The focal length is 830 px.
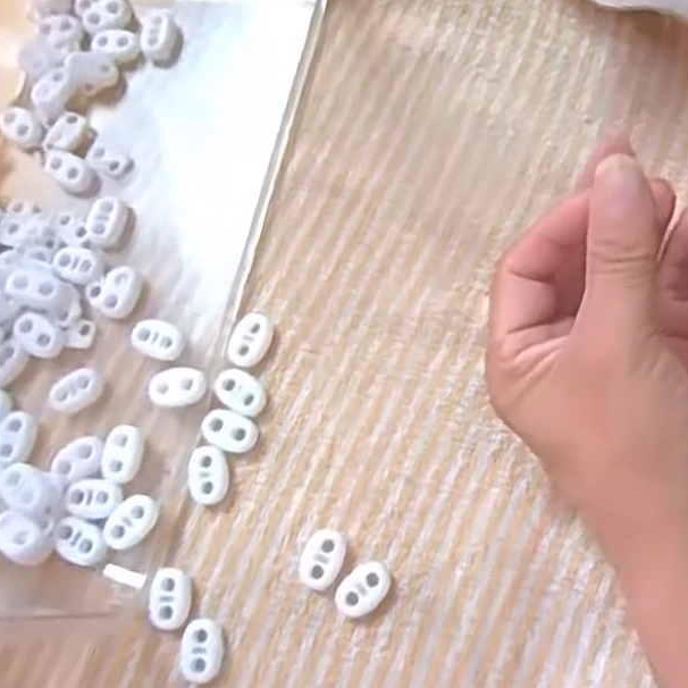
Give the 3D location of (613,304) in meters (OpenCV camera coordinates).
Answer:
(0.080, -0.012, 0.235)

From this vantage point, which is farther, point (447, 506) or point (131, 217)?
point (131, 217)

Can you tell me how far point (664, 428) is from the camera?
22.5 centimetres

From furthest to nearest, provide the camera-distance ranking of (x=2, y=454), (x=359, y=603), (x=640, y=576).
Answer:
(x=2, y=454) > (x=359, y=603) > (x=640, y=576)

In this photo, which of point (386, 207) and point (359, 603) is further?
point (386, 207)

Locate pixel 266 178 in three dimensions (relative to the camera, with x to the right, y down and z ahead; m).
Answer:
(-0.033, -0.073, 0.371)

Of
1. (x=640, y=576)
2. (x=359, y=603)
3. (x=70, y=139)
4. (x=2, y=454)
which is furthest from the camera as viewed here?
(x=70, y=139)

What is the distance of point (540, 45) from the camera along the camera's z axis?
36.1 centimetres

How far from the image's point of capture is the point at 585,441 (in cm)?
23.9

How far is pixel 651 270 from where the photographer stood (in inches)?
9.37

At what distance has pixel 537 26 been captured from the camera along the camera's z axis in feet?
1.194

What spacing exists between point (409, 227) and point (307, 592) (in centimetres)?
15.3

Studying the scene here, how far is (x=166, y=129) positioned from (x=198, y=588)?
0.201 m

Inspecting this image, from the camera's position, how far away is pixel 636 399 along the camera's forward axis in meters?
0.225

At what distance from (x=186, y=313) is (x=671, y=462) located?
0.697 feet

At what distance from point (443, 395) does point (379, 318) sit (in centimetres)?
4.2

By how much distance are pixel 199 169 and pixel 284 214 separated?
0.156 feet

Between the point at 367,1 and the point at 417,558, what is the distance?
24.9 centimetres

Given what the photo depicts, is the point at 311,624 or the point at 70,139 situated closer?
the point at 311,624

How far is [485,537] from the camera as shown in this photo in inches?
12.36

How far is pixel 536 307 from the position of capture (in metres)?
0.276

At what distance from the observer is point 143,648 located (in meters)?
0.331

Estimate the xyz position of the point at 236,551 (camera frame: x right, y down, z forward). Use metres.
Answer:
(-0.040, 0.081, 0.333)
